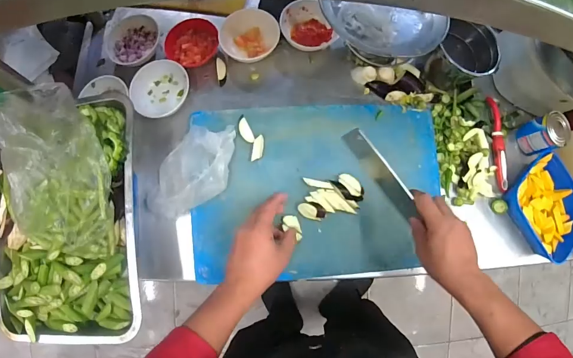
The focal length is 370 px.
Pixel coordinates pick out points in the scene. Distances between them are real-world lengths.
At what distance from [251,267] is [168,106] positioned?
34.0 cm

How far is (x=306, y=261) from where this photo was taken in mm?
609

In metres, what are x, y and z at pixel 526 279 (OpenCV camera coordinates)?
(1.208, 0.490, 1.517)

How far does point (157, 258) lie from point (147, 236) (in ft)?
0.143

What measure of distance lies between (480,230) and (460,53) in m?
0.360

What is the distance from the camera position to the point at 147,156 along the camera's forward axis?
25.08 inches

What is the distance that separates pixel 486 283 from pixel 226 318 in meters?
0.345

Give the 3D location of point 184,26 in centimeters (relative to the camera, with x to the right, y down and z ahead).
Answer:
(-20.0, -29.5, 64.7)

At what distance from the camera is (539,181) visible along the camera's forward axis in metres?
0.635

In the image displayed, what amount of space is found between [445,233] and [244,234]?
271mm

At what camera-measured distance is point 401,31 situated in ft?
1.806

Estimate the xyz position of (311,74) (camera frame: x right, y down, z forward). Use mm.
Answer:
(46, -199, 680)

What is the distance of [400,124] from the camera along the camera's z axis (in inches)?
25.23

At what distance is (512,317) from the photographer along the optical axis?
36.7 centimetres

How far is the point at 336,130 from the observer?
631 mm

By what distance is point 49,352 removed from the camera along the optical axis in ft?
4.507

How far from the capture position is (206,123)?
0.630m

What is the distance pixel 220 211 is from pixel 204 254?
0.076 m
